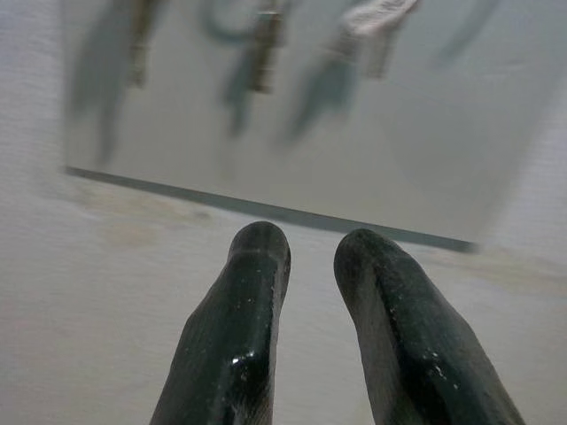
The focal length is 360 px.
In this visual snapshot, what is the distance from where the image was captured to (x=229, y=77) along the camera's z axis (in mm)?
206

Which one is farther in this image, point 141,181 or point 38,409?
point 38,409

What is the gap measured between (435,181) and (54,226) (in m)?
0.261

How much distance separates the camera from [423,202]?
0.819ft

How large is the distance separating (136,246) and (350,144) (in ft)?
0.537

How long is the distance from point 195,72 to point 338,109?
3.38 inches

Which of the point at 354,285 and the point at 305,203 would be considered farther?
the point at 305,203

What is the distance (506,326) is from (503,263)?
0.071 meters

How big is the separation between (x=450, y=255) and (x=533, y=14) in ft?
0.530

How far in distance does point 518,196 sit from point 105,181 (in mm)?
282

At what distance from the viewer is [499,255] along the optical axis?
10.93 inches

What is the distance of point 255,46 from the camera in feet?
0.653

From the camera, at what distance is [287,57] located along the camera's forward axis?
0.203 metres

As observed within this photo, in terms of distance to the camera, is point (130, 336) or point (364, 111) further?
point (130, 336)

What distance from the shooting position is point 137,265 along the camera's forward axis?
0.264 m

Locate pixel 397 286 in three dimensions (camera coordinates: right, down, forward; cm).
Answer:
(2.1, 1.4, 7.0)

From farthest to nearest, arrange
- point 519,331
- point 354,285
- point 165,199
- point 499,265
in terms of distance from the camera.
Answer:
point 519,331
point 499,265
point 165,199
point 354,285

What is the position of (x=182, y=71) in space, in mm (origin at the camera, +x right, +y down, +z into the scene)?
(-59, -80, 203)

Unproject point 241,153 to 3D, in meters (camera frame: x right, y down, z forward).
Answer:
(-0.028, -0.037, 0.227)

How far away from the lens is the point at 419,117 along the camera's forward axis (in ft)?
0.727

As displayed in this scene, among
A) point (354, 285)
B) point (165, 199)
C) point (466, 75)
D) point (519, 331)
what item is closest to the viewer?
point (354, 285)

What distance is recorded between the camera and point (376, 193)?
24.4cm

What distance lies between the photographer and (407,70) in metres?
0.208
